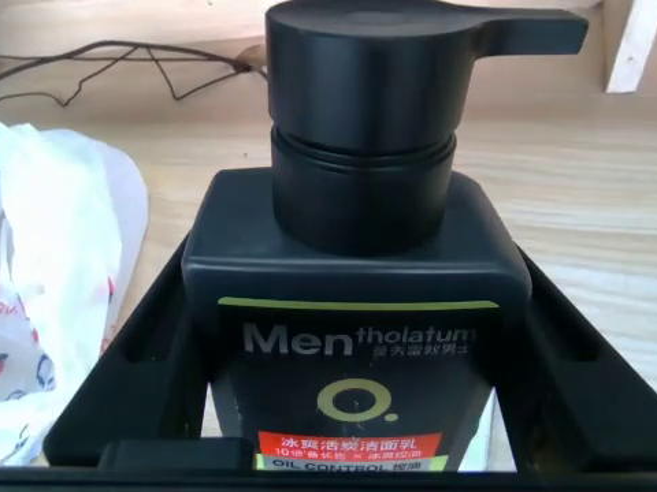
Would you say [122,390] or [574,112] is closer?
[122,390]

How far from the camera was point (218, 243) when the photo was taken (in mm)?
85

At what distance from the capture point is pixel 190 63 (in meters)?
0.507

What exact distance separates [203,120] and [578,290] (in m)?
0.356

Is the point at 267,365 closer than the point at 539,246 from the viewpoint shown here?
Yes

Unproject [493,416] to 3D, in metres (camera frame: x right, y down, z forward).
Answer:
(0.089, 0.093, 0.247)

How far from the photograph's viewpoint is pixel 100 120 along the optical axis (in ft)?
1.592

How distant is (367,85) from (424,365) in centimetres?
5.6

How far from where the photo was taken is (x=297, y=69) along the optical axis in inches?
2.74

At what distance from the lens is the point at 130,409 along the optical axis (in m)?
0.070

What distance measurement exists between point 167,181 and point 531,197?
0.297m

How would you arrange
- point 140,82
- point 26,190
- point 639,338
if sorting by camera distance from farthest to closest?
point 140,82
point 26,190
point 639,338

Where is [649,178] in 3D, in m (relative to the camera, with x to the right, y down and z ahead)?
(0.191, -0.040, 0.272)

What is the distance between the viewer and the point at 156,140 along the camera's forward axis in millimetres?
439

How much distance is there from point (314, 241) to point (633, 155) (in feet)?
0.921

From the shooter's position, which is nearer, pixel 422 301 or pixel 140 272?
pixel 422 301

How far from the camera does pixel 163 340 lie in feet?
0.289

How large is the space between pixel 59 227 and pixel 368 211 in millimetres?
319

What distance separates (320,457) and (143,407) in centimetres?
5.3

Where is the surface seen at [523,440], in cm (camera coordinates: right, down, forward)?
(3.7, 3.8, 8.7)

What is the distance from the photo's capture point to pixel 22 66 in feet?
1.954

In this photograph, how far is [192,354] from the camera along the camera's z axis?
0.088 metres

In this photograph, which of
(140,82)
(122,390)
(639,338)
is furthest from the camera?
(140,82)
